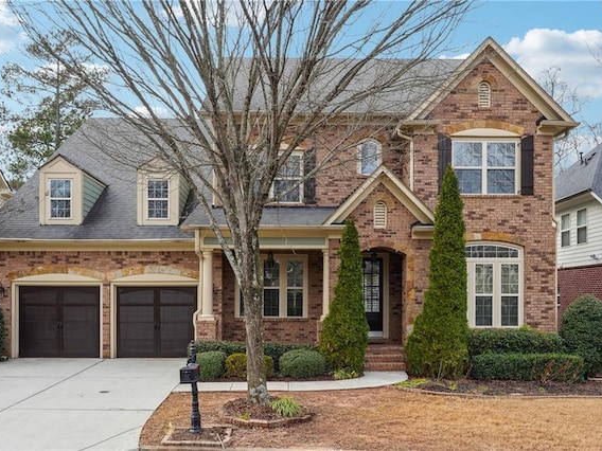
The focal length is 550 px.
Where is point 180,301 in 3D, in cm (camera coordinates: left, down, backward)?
(339, 213, -1530)

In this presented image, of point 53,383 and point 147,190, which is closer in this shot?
point 53,383

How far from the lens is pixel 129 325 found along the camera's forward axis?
15252mm

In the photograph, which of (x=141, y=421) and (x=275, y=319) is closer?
(x=141, y=421)

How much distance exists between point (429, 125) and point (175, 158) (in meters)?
6.65

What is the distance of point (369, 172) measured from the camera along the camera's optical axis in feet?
49.0

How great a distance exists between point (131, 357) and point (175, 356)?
1204 mm

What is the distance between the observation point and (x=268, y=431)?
8.05 metres

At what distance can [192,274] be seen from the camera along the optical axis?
1512cm

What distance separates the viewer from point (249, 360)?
29.6 feet

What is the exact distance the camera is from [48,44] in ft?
28.4

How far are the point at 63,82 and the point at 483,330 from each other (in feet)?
34.8

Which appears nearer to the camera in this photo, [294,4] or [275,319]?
[294,4]

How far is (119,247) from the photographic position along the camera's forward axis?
15013 mm

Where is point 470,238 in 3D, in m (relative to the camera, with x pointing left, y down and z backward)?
(-4.26, 0.33, -13.88)

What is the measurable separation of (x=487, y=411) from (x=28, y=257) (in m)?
12.4

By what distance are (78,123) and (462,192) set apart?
19509 mm

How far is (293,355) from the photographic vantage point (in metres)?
12.3

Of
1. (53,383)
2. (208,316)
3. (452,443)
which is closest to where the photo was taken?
(452,443)

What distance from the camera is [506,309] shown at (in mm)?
13880

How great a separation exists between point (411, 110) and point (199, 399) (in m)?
8.17

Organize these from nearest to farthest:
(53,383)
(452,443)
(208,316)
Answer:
(452,443) → (53,383) → (208,316)

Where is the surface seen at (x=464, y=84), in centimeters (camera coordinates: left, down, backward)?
(-415, -359, -1396)
